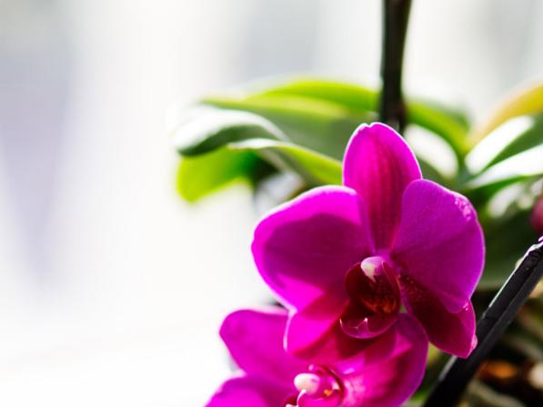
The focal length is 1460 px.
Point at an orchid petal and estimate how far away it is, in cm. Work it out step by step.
Position in the image: (439, 243)
Endpoints: (422, 179), (458, 311)
Apparent span = √((458 - 422)² + (311 - 179)²) = 137 px
Physical span ≈ 3.4 cm
Depth = focal length · physical span / apparent span = 1460 · 3.4 / 137 = 36.2 cm
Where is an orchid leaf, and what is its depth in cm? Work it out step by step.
Position in the image: (338, 113)
Endpoints: (206, 100), (467, 125)
Apparent span = √((467 - 206)² + (125 - 100)²) = 262 px
Physical span ≈ 9.0 cm
Depth = focal length · physical span / apparent span = 1460 · 9.0 / 262 = 50.2 cm
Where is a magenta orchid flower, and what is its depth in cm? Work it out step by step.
Position in the image: (373, 254)
Endpoints: (264, 278), (480, 231)
Apparent span = √((480 - 264)² + (278 - 231)²) = 221 px
Physical span ≈ 5.6 cm
Depth = focal length · physical span / apparent span = 1460 · 5.6 / 221 = 37.0 cm
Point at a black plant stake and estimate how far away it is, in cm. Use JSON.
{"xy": [485, 342], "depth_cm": 39.3}
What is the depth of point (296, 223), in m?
0.366
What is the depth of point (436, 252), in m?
0.366
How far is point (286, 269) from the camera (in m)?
0.371
